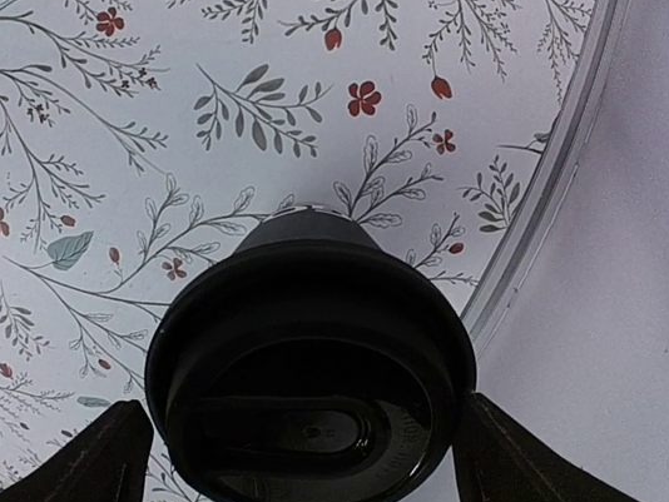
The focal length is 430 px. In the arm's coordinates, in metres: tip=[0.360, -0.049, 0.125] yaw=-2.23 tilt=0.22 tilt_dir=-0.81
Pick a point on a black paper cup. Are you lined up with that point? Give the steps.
Black paper cup: at (311, 368)
Spot straight below the gripper: (298, 424)
Gap right in the image ~ 0.004 m
Gap up in the image ~ 0.018 m
Image right, in the arm's axes = (cos(yaw), sin(yaw)) = (cos(-2.23), sin(-2.23)) = (-0.612, -0.790)
Image up, in the arm's axes = (-sin(yaw), cos(yaw)) = (0.790, -0.612)
Move = gap right * image right + gap up * image up = 0.004 * (-0.612, -0.790) + 0.018 * (0.790, -0.612) = (0.012, -0.014) m
Goal = tip + move = (0.360, -0.049) + (0.012, -0.014) = (0.372, -0.063) m
Length of the move = sqrt(0.012**2 + (-0.014)**2) = 0.018 m
Lined up (within 0.02 m)? 0.018 < 0.02, so yes
